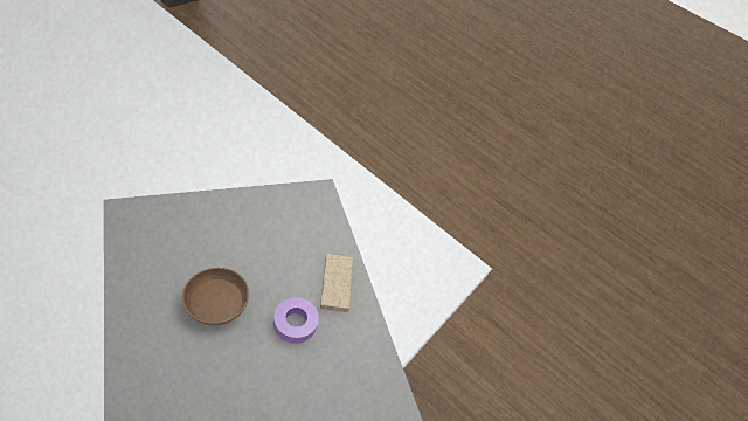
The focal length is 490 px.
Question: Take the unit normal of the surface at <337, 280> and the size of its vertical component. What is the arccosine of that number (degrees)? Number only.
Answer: 0

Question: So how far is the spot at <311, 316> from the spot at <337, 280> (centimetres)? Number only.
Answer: 8.1

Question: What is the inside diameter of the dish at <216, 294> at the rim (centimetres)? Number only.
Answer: 8.9

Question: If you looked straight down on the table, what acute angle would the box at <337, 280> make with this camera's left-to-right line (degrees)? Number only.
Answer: 89

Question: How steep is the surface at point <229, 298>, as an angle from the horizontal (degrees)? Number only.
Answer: 0

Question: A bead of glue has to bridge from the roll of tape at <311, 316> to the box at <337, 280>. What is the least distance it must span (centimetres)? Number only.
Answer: 1.3

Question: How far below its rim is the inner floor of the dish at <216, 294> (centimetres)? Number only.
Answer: 1.7

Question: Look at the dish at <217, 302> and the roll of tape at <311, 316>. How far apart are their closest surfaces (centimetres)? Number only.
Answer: 4.2

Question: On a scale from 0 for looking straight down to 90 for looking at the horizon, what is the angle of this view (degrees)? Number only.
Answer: 43

